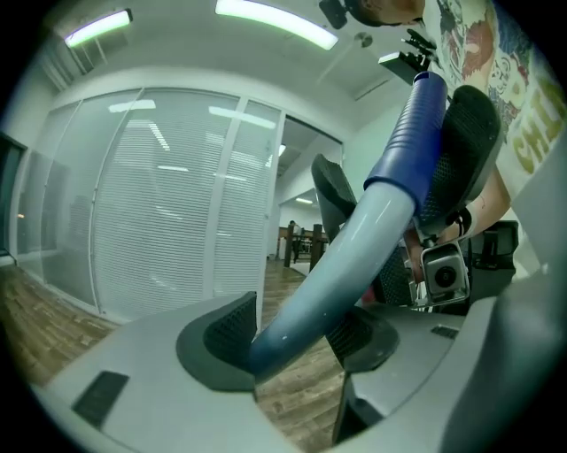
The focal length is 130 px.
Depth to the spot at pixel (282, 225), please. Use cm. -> Maybe 439.9 cm.
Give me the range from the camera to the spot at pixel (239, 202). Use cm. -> The camera is 112.6 cm from the spot at pixel (239, 202).
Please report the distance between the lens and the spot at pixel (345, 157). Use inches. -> Maybe 64.6 in.
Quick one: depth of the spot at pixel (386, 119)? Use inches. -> Depth: 40.8 in.
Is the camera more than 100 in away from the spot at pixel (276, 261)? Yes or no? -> Yes
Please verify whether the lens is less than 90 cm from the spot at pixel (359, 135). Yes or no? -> No
